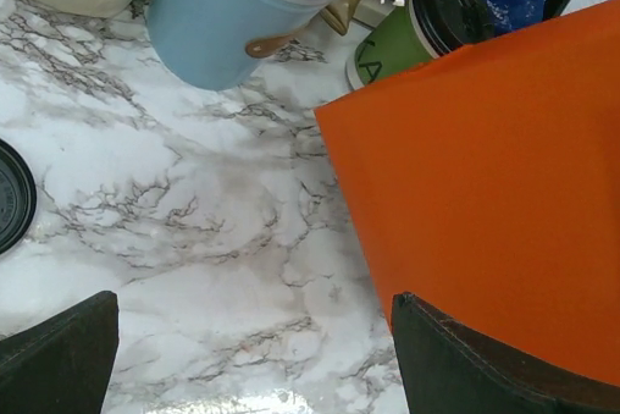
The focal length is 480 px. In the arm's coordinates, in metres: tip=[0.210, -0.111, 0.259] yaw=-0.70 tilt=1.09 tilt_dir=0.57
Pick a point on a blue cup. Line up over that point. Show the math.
Blue cup: pixel (211, 6)
Where the gripper would land: (110, 308)
Gap right in the image ≈ 0.040 m
Gap up in the image ≈ 0.202 m
Image right, in the arm's axes = (cos(yaw), sin(yaw)) = (cos(-0.70), sin(-0.70)) = (0.765, -0.644)
Image up, in the arm's axes = (-sin(yaw), cos(yaw)) = (0.644, 0.765)
Move = gap right × image right + gap up × image up = 0.040 × (0.765, -0.644) + 0.202 × (0.644, 0.765) = (0.161, 0.129) m
Target = tip + move = (0.210, -0.111) + (0.161, 0.129) = (0.371, 0.018) m
Length of the move = √(0.161² + 0.129²) = 0.206 m
Lined up before the move (within 0.02 m)? 0.206 ≥ 0.02, so no
